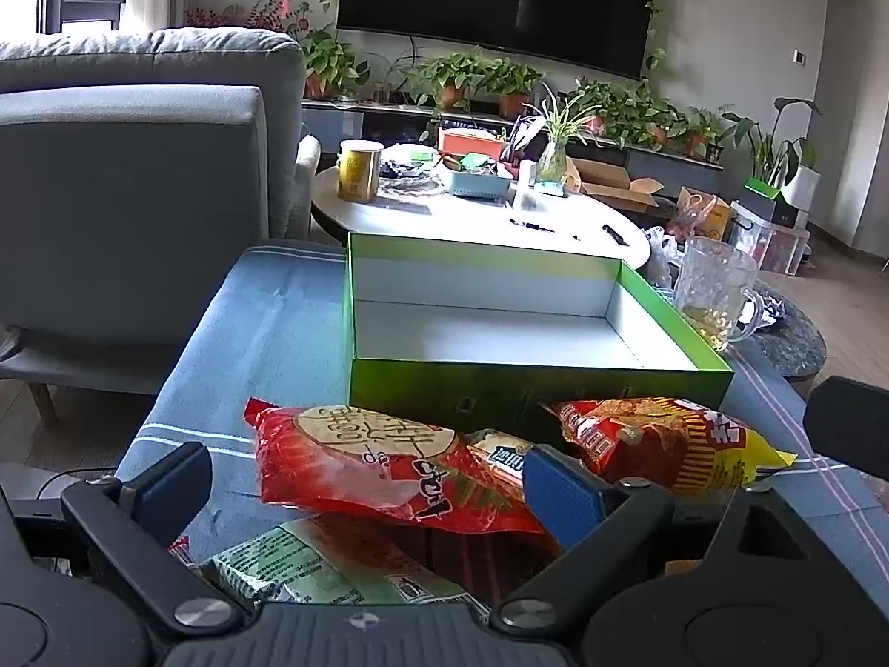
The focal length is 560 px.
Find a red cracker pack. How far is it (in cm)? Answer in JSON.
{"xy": [341, 459], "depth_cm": 23.5}
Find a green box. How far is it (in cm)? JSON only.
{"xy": [461, 335], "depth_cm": 47.5}
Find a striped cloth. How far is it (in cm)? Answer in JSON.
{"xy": [267, 338], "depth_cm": 44.6}
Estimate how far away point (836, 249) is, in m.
3.050
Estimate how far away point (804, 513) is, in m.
0.292
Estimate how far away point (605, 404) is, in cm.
30.3
